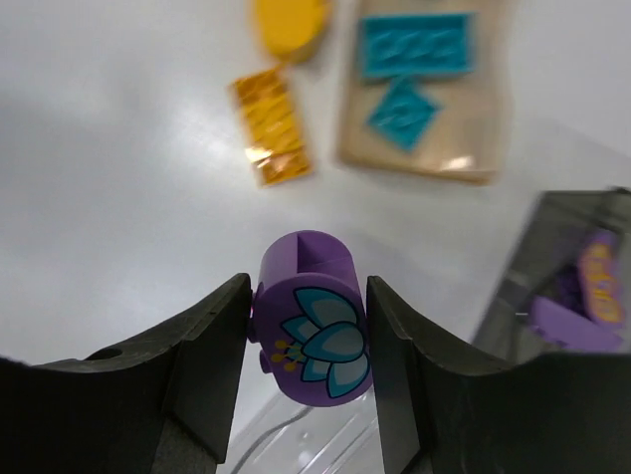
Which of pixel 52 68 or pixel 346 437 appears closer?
pixel 52 68

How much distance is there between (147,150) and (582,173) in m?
0.280

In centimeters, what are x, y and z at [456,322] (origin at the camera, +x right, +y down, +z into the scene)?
(9.6, 5.8, 26.5)

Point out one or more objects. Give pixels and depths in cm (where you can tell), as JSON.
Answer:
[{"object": "flat yellow brick", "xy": [273, 127], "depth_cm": 22.5}, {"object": "round purple lego", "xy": [313, 337], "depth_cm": 13.3}, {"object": "dark grey box", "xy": [553, 237], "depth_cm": 25.5}, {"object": "rounded yellow lego", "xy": [290, 23], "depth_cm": 20.4}, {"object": "tan box", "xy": [424, 148], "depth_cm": 24.5}, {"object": "clear box", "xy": [315, 441]}]

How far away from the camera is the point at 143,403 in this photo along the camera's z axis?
0.062m

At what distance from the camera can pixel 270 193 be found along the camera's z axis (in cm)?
24.8

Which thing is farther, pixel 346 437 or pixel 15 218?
pixel 346 437

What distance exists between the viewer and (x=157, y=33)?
9.10 inches

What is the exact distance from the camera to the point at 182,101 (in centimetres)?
23.8

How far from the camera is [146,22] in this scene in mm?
230

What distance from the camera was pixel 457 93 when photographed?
24.0cm

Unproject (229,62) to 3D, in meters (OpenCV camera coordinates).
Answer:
(-0.052, -0.105, 0.235)

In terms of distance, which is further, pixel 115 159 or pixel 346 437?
pixel 346 437

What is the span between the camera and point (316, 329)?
13.1cm

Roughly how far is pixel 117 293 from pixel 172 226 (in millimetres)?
58

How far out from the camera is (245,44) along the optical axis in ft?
0.766

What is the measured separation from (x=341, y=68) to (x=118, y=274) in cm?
19.2

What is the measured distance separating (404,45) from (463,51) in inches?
1.34
